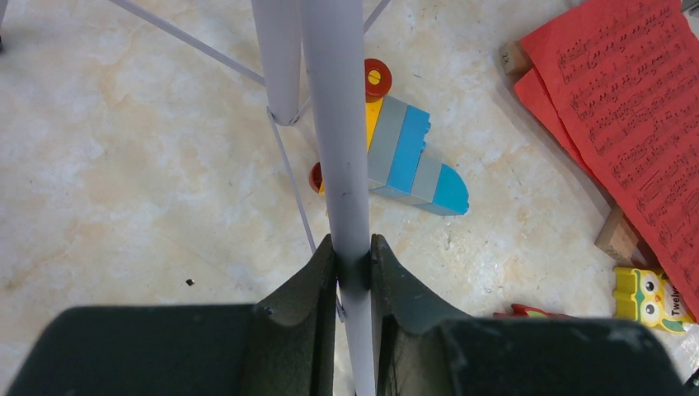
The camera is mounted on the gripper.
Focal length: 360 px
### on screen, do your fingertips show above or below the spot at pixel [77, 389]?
above

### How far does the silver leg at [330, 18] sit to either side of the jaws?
5 mm left

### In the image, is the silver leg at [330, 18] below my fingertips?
no

